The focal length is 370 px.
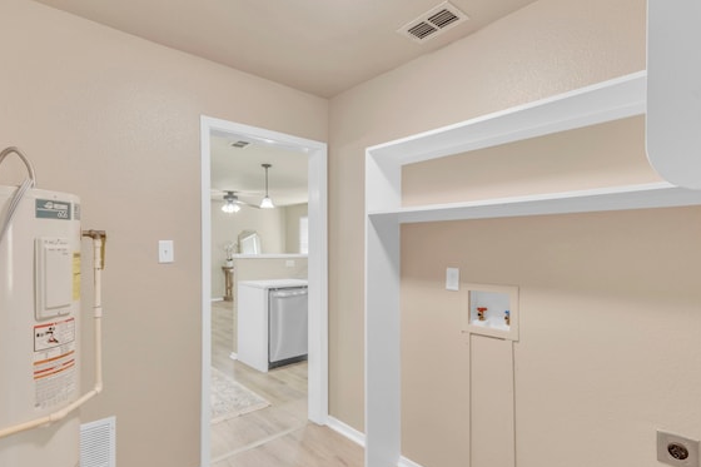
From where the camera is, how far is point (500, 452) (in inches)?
71.0

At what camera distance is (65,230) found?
1.25m

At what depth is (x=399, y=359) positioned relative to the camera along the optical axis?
2.28 m

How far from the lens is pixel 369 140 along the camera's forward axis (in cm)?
253

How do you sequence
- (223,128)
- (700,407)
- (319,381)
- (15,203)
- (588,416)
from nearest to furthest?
(15,203)
(700,407)
(588,416)
(223,128)
(319,381)

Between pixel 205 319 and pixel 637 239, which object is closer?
pixel 637 239

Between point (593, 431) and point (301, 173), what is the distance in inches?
203

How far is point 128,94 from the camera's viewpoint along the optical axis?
6.34 ft

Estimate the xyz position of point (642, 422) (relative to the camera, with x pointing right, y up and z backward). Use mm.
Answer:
(1124, -727, -1407)

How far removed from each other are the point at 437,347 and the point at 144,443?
65.9 inches

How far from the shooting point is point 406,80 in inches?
90.6

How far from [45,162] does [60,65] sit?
1.54 ft

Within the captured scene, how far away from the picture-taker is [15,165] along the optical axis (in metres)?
1.61

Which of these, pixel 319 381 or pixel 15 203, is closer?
pixel 15 203

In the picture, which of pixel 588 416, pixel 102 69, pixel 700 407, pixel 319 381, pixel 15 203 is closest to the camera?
pixel 15 203

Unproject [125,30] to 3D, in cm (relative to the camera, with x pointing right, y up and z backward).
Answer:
(-117, 106, -191)

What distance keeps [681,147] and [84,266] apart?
7.18 feet

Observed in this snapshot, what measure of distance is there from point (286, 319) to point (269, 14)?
9.93 feet

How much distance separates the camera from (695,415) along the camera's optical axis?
130cm

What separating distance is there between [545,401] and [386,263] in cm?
105

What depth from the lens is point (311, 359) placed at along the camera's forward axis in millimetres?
2845

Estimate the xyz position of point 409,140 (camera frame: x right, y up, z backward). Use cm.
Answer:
(31, 49, -194)

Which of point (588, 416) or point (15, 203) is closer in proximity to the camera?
point (15, 203)
